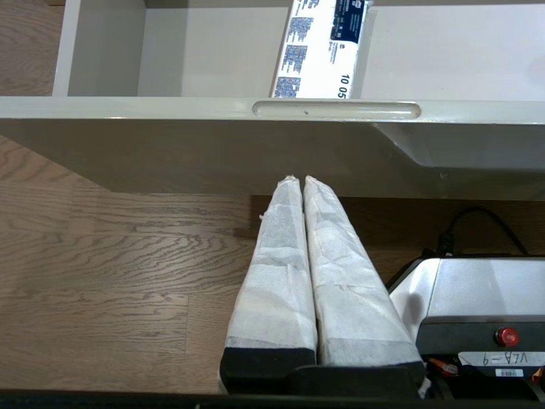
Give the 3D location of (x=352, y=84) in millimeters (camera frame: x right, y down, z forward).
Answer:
(99, -149, 464)

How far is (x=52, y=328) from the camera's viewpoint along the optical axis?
832mm

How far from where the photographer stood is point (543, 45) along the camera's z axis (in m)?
0.504

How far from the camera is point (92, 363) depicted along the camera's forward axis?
814 mm

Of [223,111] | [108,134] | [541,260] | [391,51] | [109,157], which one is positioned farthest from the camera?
[541,260]

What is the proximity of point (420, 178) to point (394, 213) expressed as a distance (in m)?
0.480

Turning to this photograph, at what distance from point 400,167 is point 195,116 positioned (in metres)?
0.199

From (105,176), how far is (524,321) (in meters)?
0.634

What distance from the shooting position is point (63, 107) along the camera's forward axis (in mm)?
278

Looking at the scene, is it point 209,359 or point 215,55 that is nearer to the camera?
point 215,55

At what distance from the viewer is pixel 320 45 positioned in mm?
475

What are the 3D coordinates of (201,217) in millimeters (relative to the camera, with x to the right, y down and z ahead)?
(-167, 31, 878)

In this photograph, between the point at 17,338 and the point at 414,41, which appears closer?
the point at 414,41

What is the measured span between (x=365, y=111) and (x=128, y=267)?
741 mm

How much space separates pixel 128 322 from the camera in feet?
2.721

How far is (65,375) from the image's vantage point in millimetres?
811

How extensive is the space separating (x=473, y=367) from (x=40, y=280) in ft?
2.960

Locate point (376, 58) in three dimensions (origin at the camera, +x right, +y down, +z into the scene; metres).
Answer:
(0.142, -0.200, 0.510)

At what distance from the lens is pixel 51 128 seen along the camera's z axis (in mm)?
294

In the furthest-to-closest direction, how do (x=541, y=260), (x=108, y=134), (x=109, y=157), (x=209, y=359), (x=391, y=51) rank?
(x=209, y=359) > (x=541, y=260) > (x=391, y=51) > (x=109, y=157) > (x=108, y=134)

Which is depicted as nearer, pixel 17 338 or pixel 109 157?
pixel 109 157

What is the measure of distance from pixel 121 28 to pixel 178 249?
1.710 ft

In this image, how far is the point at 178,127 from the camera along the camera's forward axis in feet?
0.938
